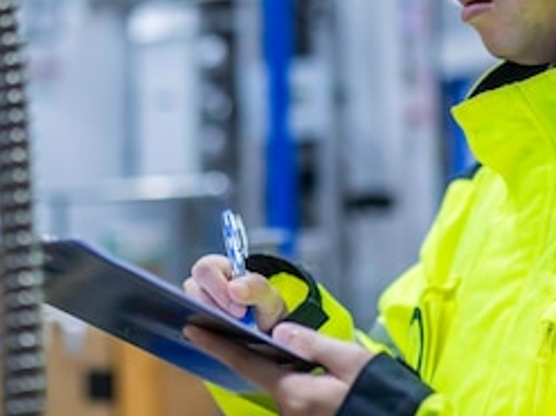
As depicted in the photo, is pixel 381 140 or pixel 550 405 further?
pixel 381 140

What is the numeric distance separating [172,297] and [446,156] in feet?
13.2

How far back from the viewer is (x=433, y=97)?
4233 mm

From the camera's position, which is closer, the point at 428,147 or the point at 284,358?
the point at 284,358

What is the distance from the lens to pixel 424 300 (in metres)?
1.16

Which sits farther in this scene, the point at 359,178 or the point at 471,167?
the point at 359,178

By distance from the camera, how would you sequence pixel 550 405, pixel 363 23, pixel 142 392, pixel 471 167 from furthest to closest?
1. pixel 363 23
2. pixel 142 392
3. pixel 471 167
4. pixel 550 405

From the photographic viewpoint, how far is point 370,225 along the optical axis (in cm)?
408

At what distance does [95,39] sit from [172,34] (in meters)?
0.30

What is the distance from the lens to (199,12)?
13.9 ft

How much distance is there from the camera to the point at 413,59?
409 cm

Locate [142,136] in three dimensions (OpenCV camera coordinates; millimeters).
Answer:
(-456, -243, 4203)

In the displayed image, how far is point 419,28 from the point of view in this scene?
13.6 feet

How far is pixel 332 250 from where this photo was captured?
3.64 m

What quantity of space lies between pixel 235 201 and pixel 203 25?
698 mm

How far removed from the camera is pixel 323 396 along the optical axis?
0.75 meters

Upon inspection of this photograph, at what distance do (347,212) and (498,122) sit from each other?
2.86m

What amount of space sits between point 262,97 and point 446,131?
0.92m

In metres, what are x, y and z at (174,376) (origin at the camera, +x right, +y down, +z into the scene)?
(-0.21, 0.34, 2.54)

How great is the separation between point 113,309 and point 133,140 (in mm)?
3497

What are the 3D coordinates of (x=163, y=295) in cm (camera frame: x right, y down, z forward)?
(-6, 5, 65)

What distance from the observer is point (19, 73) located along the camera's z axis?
0.46m

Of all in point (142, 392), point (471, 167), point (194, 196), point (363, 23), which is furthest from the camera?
point (363, 23)
